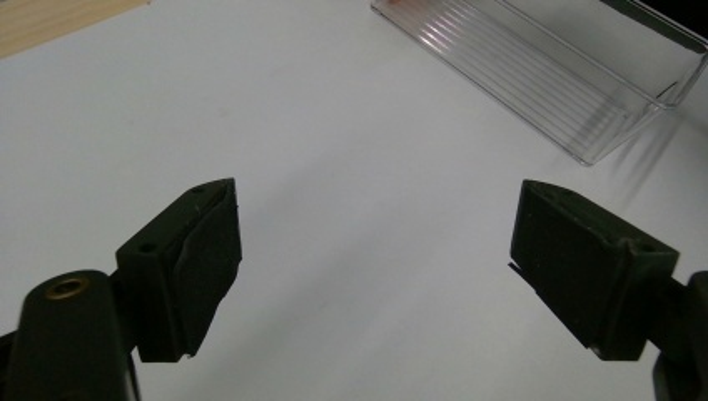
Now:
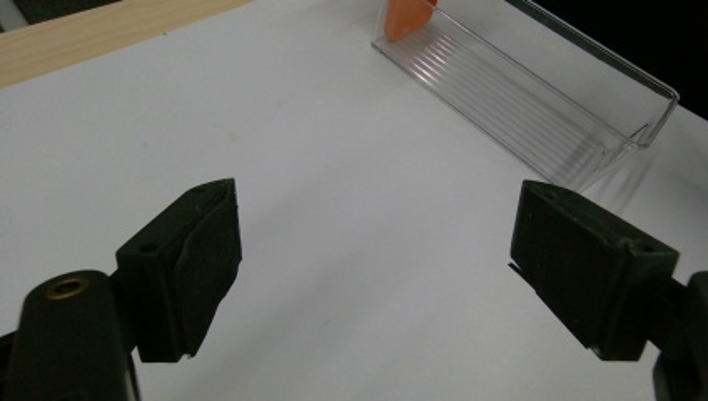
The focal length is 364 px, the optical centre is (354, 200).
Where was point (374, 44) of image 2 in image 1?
[374, 6]
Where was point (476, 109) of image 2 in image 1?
[485, 73]
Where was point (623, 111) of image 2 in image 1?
[649, 69]
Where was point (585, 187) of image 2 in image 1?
[604, 154]
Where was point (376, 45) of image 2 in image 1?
[376, 7]
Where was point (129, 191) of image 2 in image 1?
[117, 173]
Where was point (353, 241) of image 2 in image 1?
[352, 219]
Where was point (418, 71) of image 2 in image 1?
[422, 33]
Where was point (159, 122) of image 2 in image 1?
[146, 100]
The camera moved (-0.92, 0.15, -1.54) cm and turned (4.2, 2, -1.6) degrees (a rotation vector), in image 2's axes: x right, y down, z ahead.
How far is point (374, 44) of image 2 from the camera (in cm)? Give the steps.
Same point in image 1: (374, 6)
Lens distortion: small
With the camera's turn undone = (374, 6) rotated by (-4.2, -2, 1.6) degrees = (366, 40)
Disparity in x = 366 - 374 = -8 px, too small to triangulate
Depth by eye: about 38.1 cm
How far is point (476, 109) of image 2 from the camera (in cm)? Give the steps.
Same point in image 1: (485, 73)
Lens distortion: small
With the camera's turn undone = (485, 73) rotated by (-4.2, -2, 1.6) degrees = (471, 107)
Disparity in x = 471 - 476 = -5 px, too small to triangulate
Depth by eye: about 35.7 cm
